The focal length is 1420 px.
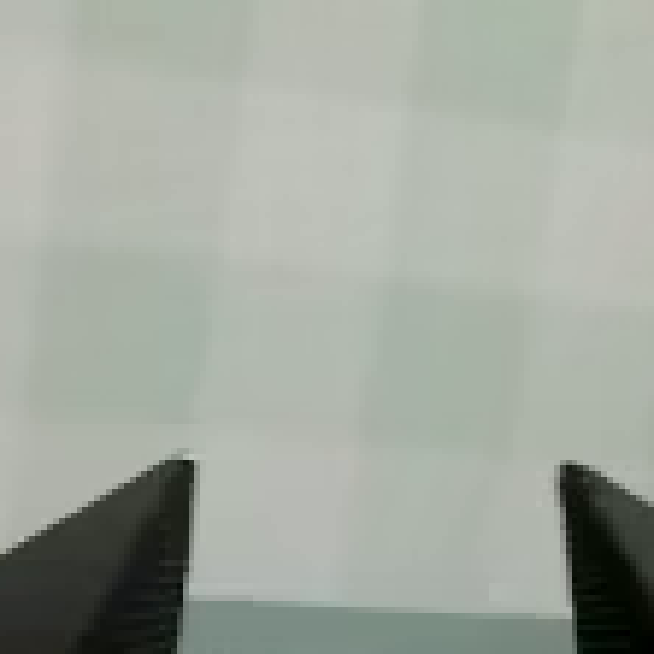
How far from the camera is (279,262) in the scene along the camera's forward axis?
0.331m

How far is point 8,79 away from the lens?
1.018 feet

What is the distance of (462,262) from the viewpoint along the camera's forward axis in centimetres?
34.1

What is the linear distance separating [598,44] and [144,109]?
111 millimetres

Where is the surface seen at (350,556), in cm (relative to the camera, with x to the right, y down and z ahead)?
(0.6, 5.6, 34.5)

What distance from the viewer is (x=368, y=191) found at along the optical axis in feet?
1.092

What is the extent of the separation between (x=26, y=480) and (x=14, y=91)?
87 millimetres

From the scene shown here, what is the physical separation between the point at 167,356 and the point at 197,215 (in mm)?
33

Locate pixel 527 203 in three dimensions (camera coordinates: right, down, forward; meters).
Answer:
(0.049, -0.030, 0.343)

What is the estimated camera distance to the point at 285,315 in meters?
0.333

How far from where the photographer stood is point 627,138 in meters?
0.346

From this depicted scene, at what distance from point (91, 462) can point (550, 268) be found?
0.392 feet

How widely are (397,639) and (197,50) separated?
15.1 centimetres

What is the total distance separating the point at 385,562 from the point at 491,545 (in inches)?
1.09

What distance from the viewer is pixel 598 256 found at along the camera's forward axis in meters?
0.349

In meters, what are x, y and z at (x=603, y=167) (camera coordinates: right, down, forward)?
(0.068, -0.039, 0.346)

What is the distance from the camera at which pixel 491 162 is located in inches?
13.35

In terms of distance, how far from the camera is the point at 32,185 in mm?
315
